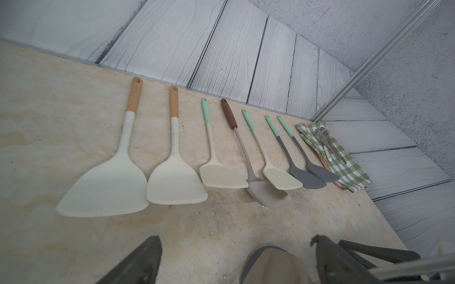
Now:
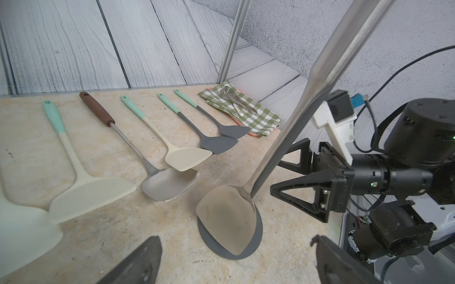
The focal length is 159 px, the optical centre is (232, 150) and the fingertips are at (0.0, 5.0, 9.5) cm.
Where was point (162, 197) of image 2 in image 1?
[260, 202]
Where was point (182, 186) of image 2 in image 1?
[273, 200]
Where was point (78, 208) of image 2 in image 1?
[214, 181]
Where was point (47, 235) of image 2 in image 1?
[199, 190]
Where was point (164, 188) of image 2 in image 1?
[261, 195]
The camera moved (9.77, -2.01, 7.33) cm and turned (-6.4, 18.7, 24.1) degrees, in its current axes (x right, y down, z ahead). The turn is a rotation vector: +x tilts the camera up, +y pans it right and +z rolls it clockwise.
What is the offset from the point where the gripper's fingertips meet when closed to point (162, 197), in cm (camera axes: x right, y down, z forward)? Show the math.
Match in image 1: (260, 202)
Lens distortion: small
Without the rotation = (260, 202) rotated by (6.4, -18.7, -24.1) degrees = (223, 178)
Disparity in x = 223 - 162 = 61 px
Pixels from centre = 223 - 232 = -9 px
Depth = (focal length · move right - pixels from centre · move ahead) / disparity = (159 · 9.77 - (-9) · 7.33) / 61 = (1553.43 - (-65.97)) / 61 = 1619.4 / 61 = 26.5 cm
Right of the camera ≈ -11.7 cm
Down from the camera ≈ 7.4 cm
From the fingertips = (right, down, depth) - fingertips = (-11.7, 7.4, 26.5) - (0.0, 5.0, 9.5) = (-11.7, 2.4, 17.0) cm
Between the fingers? no
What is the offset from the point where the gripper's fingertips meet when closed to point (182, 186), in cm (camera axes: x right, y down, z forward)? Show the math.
Match in image 1: (273, 200)
Lens distortion: small
Without the rotation = (273, 200) rotated by (6.4, -18.7, -24.1) degrees = (233, 171)
Disparity in x = 233 - 182 = 51 px
Pixels from centre = 233 - 232 = 1 px
Depth = (focal length · move right - pixels from centre · move ahead) / disparity = (159 · 9.77 - 1 · 7.33) / 51 = (1553.43 - 7.33) / 51 = 1546.1 / 51 = 30.3 cm
Right of the camera ≈ -9.7 cm
Down from the camera ≈ 6.4 cm
From the fingertips = (right, down, depth) - fingertips = (-9.7, 6.4, 30.3) - (0.0, 5.0, 9.5) = (-9.7, 1.4, 20.8) cm
Between the fingers? no
